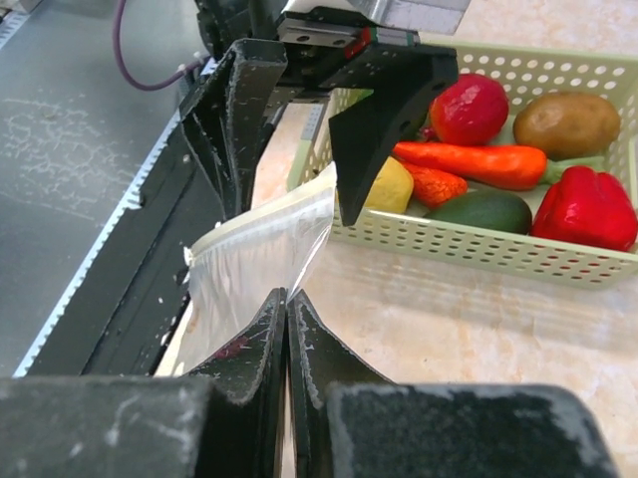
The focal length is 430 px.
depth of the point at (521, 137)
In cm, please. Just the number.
42.9
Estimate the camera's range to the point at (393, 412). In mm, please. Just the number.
32
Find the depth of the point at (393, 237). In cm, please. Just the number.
38.9
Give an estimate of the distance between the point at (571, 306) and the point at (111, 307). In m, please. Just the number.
0.429
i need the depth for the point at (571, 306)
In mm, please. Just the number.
384
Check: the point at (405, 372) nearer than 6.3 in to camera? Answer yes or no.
no
